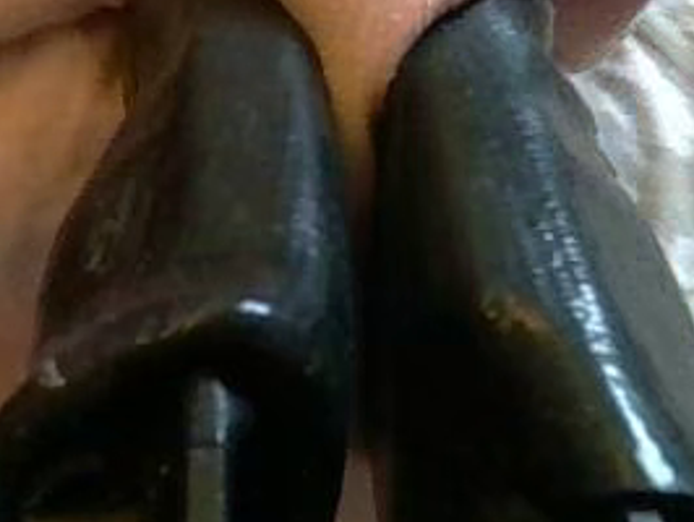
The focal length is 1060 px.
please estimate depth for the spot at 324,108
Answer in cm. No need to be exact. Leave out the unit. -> 6
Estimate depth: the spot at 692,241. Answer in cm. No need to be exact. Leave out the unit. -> 42
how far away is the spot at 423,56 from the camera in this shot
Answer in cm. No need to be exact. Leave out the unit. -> 6
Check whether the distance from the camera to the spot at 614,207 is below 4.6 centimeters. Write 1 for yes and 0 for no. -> 0
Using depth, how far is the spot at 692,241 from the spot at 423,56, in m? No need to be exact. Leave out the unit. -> 0.38
